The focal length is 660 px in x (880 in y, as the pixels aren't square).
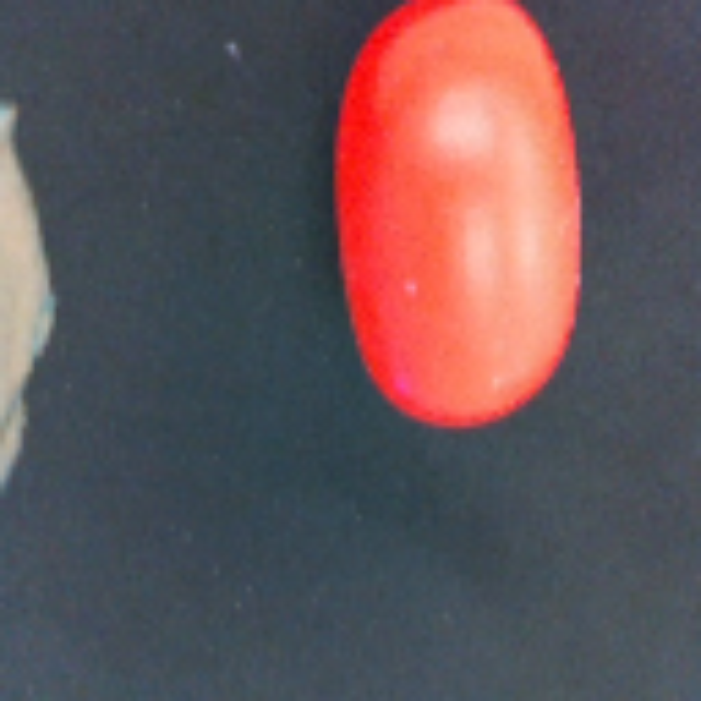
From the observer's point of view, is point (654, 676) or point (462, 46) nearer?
point (462, 46)

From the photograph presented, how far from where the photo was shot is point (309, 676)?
205 mm

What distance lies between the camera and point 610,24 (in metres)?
0.142

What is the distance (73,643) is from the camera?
0.200 metres

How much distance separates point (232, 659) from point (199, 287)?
91 millimetres

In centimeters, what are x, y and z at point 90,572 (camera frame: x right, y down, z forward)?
(-7.3, 4.6, 19.1)

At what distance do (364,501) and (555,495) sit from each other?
52 millimetres

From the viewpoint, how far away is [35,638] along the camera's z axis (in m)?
0.199

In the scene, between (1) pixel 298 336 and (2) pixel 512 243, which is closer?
(2) pixel 512 243

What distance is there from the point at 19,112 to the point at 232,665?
0.423 feet

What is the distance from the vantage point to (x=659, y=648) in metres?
0.202

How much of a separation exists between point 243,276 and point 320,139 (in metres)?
0.031

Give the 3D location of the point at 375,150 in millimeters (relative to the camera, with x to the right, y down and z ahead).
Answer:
(5, -29, 124)

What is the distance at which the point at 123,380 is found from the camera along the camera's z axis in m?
0.171

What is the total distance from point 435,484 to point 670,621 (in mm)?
80

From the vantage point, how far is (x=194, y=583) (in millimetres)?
193

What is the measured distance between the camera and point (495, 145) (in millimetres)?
117

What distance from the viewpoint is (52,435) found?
0.577 feet

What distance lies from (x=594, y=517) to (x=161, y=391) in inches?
4.70

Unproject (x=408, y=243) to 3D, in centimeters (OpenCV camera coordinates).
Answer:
(1.1, -1.5, 12.2)

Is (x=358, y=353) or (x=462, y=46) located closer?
(x=462, y=46)
